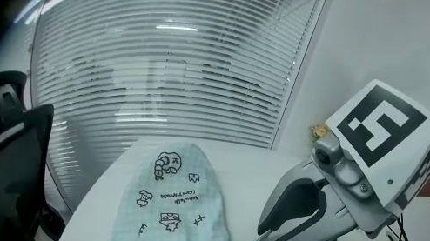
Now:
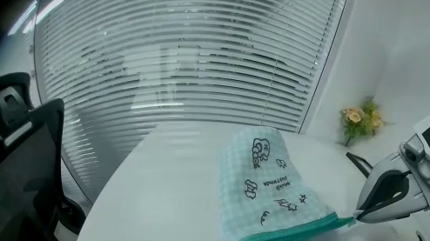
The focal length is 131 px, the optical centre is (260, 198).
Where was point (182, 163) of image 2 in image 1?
hidden
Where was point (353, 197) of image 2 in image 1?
hidden
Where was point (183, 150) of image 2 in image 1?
hidden
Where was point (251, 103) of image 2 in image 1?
[226, 122]
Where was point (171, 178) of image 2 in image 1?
hidden
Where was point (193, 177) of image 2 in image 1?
hidden
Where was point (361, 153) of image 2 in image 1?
hidden
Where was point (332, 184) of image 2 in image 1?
hidden
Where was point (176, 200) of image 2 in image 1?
hidden
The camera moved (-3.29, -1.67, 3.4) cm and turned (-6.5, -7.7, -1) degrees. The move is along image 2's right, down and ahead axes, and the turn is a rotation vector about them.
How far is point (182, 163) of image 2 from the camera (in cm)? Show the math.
Match in image 1: hidden, so can't triangulate
Depth: about 21.7 cm
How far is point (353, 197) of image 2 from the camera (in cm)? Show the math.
Match in image 1: hidden, so can't triangulate
Depth: about 25.7 cm
